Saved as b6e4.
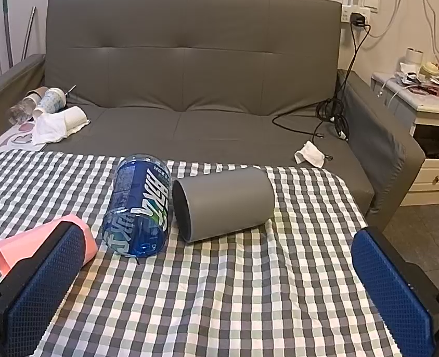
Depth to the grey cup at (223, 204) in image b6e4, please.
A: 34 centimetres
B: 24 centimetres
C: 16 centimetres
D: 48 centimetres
A
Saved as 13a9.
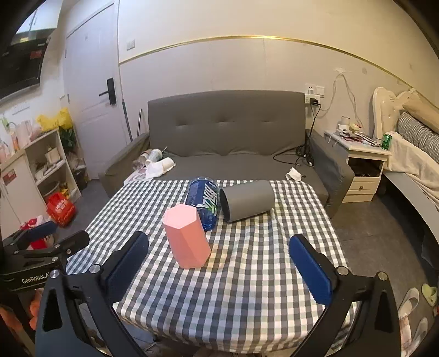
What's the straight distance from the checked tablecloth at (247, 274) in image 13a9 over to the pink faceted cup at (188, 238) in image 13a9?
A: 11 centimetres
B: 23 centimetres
A
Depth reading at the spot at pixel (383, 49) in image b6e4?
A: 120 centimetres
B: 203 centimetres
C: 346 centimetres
A
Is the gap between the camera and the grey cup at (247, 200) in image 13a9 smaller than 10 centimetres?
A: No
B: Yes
A
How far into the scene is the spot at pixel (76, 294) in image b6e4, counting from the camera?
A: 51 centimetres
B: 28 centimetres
B
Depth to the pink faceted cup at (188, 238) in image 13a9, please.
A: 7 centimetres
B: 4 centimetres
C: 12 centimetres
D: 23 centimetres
D
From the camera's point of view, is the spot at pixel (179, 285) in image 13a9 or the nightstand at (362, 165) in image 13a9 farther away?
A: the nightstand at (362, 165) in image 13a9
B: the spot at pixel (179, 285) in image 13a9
A
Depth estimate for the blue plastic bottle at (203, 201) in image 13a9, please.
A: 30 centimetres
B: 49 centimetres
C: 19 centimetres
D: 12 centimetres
A
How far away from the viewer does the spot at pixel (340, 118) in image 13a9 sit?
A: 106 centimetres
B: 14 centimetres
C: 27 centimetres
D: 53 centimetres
A
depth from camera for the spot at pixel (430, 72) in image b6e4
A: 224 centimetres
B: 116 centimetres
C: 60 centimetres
B
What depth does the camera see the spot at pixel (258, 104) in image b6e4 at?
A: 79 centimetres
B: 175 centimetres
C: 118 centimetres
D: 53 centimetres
C
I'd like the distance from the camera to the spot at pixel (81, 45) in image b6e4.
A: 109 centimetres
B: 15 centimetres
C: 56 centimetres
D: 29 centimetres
A
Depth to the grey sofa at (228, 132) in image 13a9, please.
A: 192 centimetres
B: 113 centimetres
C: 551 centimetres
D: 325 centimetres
B
